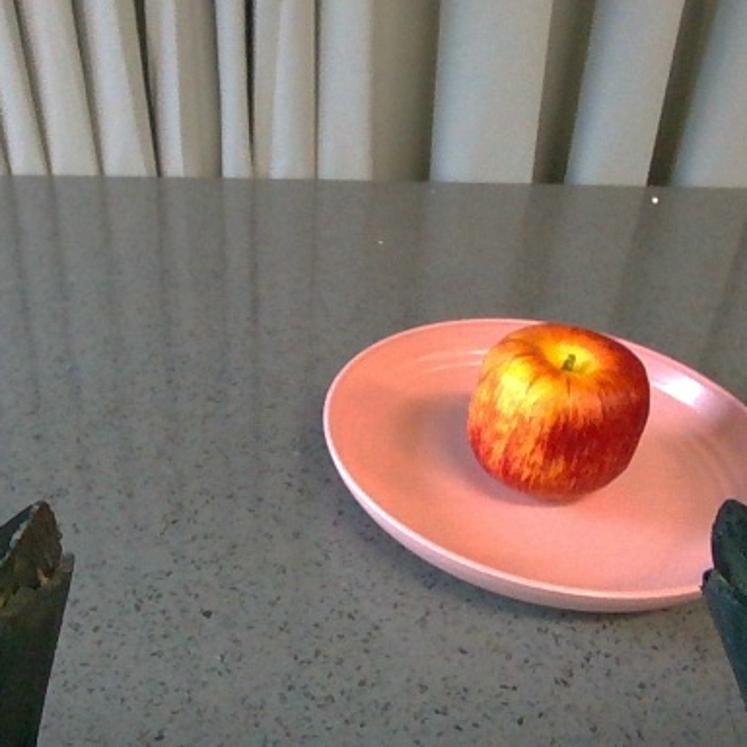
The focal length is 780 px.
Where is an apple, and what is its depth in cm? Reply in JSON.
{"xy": [561, 397], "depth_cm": 29.3}
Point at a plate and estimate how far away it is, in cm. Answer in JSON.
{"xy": [625, 547], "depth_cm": 30.9}
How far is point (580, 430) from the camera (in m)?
0.294
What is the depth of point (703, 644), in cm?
27.1
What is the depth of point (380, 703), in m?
0.249
